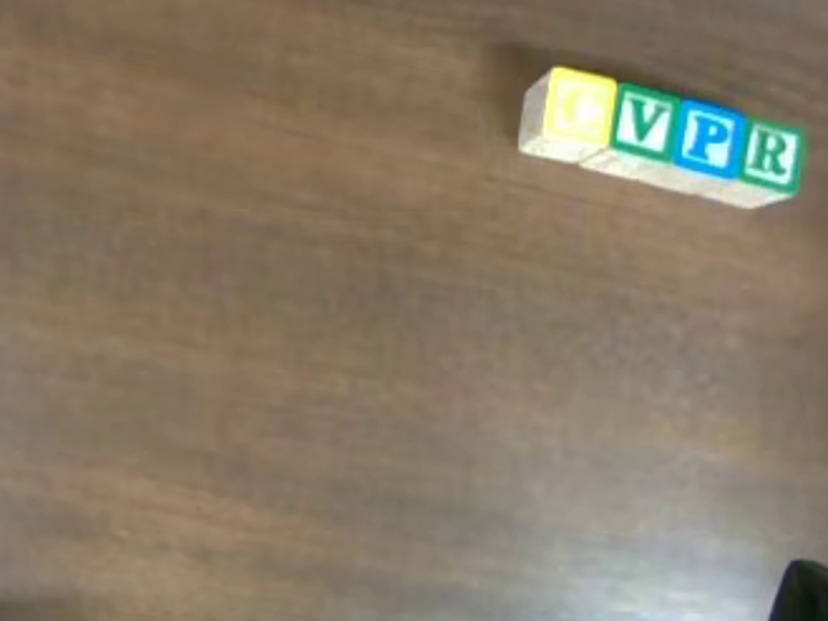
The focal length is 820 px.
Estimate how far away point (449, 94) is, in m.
0.37
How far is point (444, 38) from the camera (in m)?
0.37
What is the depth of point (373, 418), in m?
0.36
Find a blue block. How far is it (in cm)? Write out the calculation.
Pixel: (710, 124)
Edges: (705, 175), (715, 105)
Span in pixels = sqrt((715 - 705)^2 + (175 - 105)^2) = 71 px
Real span: about 3.0 cm
Depth = focal length * real span / span in pixels = 820 * 3.0 / 71 = 34.6 cm
